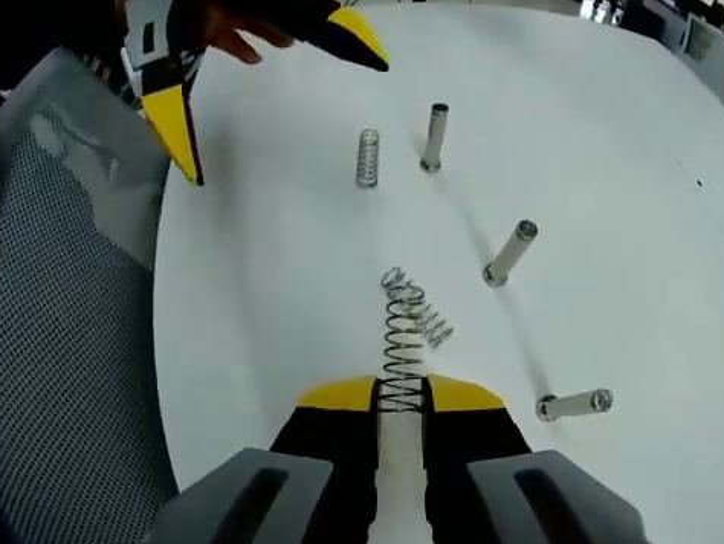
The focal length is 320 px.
Pixel <410, 505> is how far from the camera, in centimeters?
Answer: 14.2 cm
please estimate depth for pixel <549, 9>
I need it in centimeters.
Answer: 243.5 cm
Tell me the distance from the viewpoint to pixel <313, 217>. I need it in centimeters.
Answer: 22.4 cm
